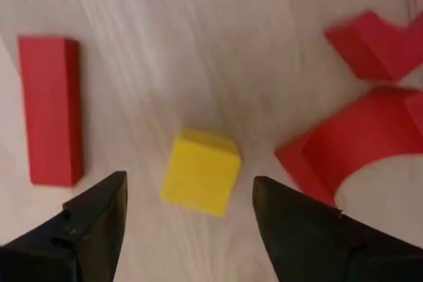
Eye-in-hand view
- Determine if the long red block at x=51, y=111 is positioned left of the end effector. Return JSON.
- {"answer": true}
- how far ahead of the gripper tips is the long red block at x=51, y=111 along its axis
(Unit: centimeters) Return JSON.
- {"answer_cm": 4.7}
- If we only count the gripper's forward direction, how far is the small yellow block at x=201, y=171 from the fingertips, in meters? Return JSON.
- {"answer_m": 0.022}
